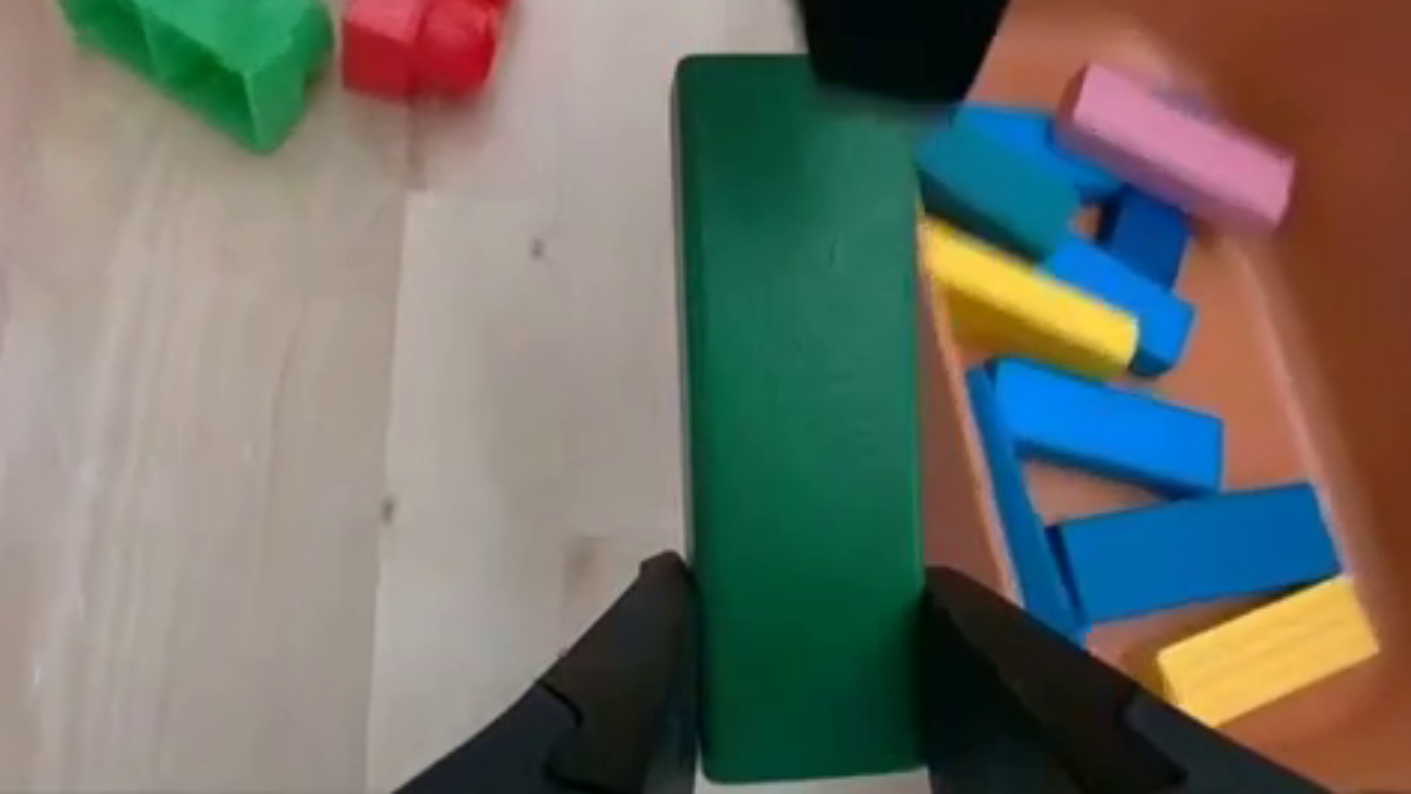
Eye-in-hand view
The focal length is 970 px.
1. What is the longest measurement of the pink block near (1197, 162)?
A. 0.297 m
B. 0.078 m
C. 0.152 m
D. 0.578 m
B.
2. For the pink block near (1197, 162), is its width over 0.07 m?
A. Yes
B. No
B.
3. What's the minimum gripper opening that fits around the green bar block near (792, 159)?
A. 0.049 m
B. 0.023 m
B.
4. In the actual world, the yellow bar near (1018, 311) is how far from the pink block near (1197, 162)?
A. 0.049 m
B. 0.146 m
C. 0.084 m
C.
